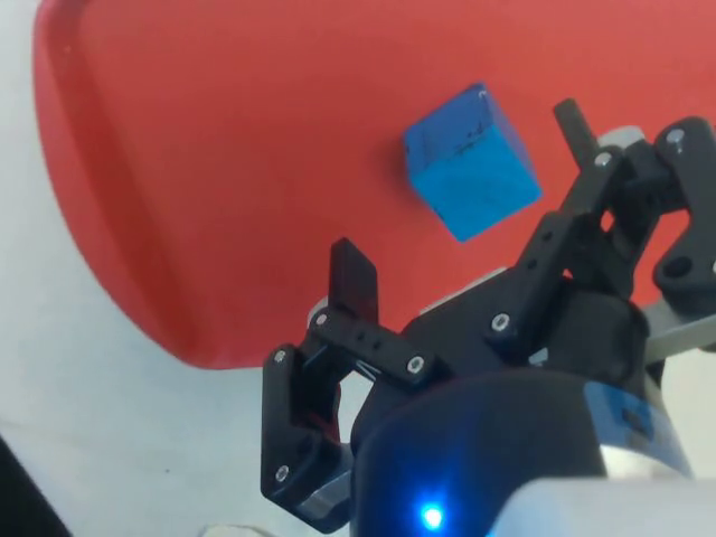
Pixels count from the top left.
Distance from camera: which is greater, the point at (198, 63) or the point at (422, 243)?
(A) the point at (422, 243)
(B) the point at (198, 63)
Answer: A
Find the distance between the point at (135, 425) and the camera.
(A) 96.3 cm
(B) 53.2 cm
(C) 315.7 cm
(D) 174.3 cm
Answer: B
So how far away from us is the point at (319, 115) in this picture?
(A) 322.5 cm
(B) 74.3 cm
(C) 35.6 cm
(D) 154.8 cm
Answer: C
Tell me the distance from the camera to the point at (313, 43).
(A) 60.3 cm
(B) 18.2 cm
(C) 33.2 cm
Answer: C
From this vantage point, how far off is the point at (406, 54)?
(A) 33.4 cm
(B) 62.3 cm
Answer: A
What is the true 3D distance from the point at (313, 43) to the point at (135, 425)?
(A) 16.3 cm
(B) 33.9 cm
(C) 7.9 cm
Answer: B
Give the depth of the point at (401, 22) relative to the camera.
(A) 32.5 cm
(B) 51.8 cm
(C) 131.6 cm
(D) 82.5 cm
Answer: A
What's the spatial distance between the point at (198, 63) and the point at (406, 54)?
(A) 19.0 cm
(B) 10.3 cm
Answer: B
